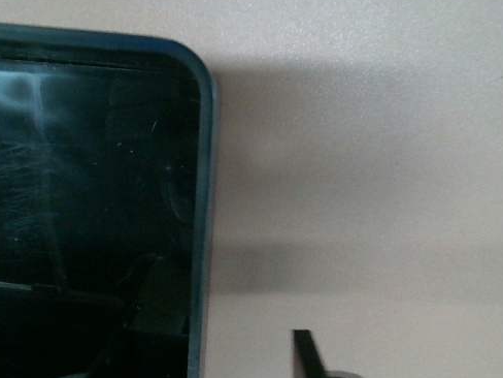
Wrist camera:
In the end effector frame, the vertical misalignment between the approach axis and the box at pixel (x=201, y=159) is 77 mm up.
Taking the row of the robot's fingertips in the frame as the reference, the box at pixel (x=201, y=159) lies above it.
